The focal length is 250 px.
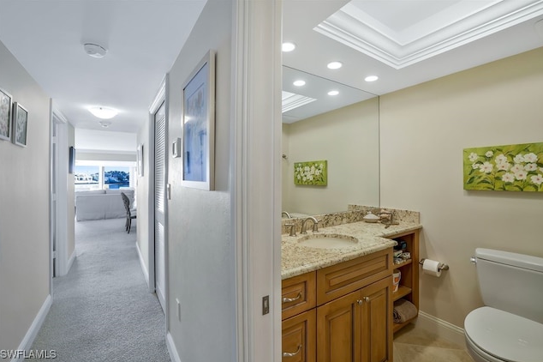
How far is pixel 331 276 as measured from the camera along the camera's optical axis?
1.36 meters

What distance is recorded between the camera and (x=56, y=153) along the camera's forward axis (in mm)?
3474

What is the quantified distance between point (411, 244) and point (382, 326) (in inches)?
37.1

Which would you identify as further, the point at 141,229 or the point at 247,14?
the point at 141,229

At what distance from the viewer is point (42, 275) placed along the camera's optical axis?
247 centimetres

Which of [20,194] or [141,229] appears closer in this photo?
[20,194]

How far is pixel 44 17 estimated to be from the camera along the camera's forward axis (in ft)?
4.40

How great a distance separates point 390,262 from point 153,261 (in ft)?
8.45

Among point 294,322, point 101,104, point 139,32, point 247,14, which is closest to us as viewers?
point 247,14

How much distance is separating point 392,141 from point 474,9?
1.18 meters

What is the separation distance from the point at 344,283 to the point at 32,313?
264 cm

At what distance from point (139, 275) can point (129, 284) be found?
0.91 feet

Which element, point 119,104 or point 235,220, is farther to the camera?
point 119,104

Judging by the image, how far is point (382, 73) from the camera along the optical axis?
83.1 inches

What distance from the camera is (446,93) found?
2153 mm

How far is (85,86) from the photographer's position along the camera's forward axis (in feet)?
7.68

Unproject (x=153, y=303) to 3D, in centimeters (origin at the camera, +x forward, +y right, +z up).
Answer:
(278, -129, -134)

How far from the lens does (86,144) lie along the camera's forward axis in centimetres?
863

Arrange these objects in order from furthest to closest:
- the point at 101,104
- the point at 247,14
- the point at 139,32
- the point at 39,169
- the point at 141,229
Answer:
the point at 141,229, the point at 101,104, the point at 39,169, the point at 139,32, the point at 247,14

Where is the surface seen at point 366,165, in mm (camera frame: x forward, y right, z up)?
(2629, 990, 165)

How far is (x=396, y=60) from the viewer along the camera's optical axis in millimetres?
1967

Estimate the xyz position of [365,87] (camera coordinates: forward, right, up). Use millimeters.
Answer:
(2427, 897, 897)

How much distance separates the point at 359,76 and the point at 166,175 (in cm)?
182
